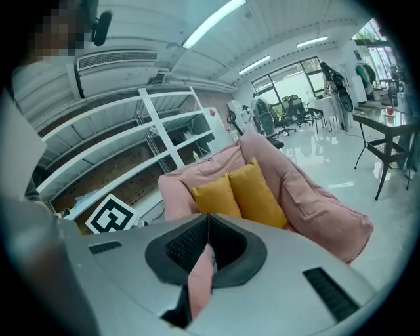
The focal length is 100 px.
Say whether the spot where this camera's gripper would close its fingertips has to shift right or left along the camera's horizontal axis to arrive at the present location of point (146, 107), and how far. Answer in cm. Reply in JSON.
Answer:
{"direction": "left", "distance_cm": 84.1}

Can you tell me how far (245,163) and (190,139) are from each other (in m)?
1.220

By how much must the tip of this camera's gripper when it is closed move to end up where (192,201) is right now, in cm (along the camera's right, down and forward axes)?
(-8.1, 12.1, 37.1)

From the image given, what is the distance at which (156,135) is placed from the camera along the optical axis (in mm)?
1731

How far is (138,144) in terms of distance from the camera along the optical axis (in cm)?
154.0

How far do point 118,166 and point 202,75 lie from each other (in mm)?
3555

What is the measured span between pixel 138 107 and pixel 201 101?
2129 mm

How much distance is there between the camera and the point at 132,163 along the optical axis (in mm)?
1452

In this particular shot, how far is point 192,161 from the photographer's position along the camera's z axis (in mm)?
2260

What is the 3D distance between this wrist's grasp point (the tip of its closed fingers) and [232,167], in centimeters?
44.0

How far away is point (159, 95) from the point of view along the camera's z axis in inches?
48.80

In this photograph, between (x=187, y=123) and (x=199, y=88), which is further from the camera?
(x=199, y=88)

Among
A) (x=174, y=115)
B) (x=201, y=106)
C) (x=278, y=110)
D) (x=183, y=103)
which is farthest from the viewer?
(x=278, y=110)

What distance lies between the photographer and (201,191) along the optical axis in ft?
1.391

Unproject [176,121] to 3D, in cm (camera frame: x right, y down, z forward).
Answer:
(-59.5, -84.3, 167.2)

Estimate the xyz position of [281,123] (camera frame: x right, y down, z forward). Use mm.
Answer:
(2364, -1434, 2704)

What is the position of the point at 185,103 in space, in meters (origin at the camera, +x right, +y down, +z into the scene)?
(-0.643, -1.689, 2.355)

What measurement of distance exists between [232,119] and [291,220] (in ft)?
4.808

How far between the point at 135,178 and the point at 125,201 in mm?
413

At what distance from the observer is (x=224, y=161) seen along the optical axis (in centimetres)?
53.2

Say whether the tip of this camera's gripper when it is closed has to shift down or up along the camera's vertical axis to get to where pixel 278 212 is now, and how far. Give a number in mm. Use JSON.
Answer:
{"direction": "down", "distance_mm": 141}

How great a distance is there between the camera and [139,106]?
1236 millimetres

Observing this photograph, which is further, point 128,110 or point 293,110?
point 293,110

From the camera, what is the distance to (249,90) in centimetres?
394.4

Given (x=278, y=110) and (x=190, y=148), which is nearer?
(x=190, y=148)

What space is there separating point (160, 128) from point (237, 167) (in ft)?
3.906

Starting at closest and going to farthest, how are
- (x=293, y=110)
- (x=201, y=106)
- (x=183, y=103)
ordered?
(x=201, y=106) → (x=183, y=103) → (x=293, y=110)
